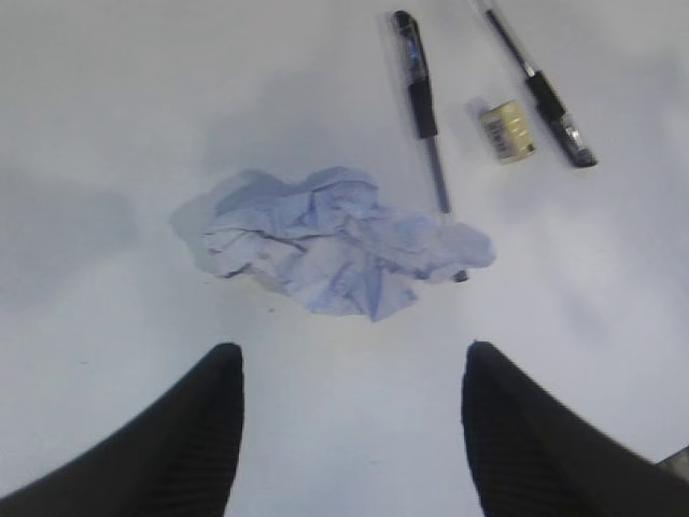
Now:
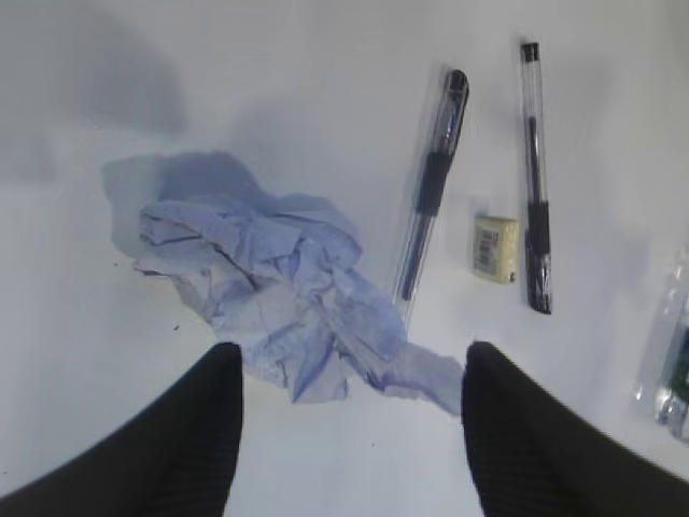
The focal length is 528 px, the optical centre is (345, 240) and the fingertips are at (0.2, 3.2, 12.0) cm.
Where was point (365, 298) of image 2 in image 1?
[381, 216]
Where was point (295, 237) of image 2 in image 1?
[307, 198]
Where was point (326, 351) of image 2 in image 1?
[378, 272]
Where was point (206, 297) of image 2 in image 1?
[276, 275]
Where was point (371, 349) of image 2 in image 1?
[402, 250]
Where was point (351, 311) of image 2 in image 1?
[370, 229]
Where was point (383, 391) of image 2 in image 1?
[430, 278]
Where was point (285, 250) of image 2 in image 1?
[302, 210]
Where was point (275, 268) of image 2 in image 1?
[303, 226]
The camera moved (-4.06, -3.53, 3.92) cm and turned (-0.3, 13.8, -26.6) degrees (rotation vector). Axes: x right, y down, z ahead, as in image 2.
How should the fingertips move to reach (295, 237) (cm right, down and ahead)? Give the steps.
In image 1: (307, 198)
Lens distortion: small
Corrected for the turn = (307, 198) rotated by (0.3, -13.8, 26.6) degrees = (204, 150)
Shift in x = 204 - 295 = -91 px
Pixels from centre = 204 - 345 = -141 px
Depth = (focal length * move right - pixels from centre * move ahead) / shift = (528 * (-4.06) - (-141) * 3.92) / (-91) = (-2143.68 - (-552.72)) / (-91) = -1590.96 / (-91) = 17.5 cm
Right of the camera = (x - centre x) * depth / focal length = (295 - 345) * 17.5 / 528 = -1.7 cm
Down from the camera = (y - centre y) * depth / focal length = (237 - 240) * 17.5 / 528 = -0.1 cm
Offset = (right, down, depth) - fingertips = (-1.7, -0.1, 17.5) - (0.2, 3.2, 12.0) = (-1.9, -3.3, 5.5) cm
If I closed now, would that point be between the fingertips? no
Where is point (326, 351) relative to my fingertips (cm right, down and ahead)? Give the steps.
In image 1: (378, 272)
Lens distortion: small
Corrected for the turn = (378, 272) rotated by (0.3, -13.8, 26.6) degrees = (237, 252)
Shift in y = 252 - 351 = -99 px
Pixels from centre = 252 - 240 = 12 px
Depth = (focal length * move down - pixels from centre * move ahead) / shift = (528 * (-3.53) - 12 * 3.92) / (-99) = (-1863.84 - 47.04) / (-99) = -1910.88 / (-99) = 19.3 cm
Right of the camera = (x - centre x) * depth / focal length = (326 - 345) * 19.3 / 528 = -0.7 cm
Down from the camera = (y - centre y) * depth / focal length = (351 - 240) * 19.3 / 528 = 4.1 cm
Offset = (right, down, depth) - fingertips = (-0.7, 4.1, 19.3) - (0.2, 3.2, 12.0) = (-0.9, 0.9, 7.3) cm
If I closed now, would that point be between the fingertips? no
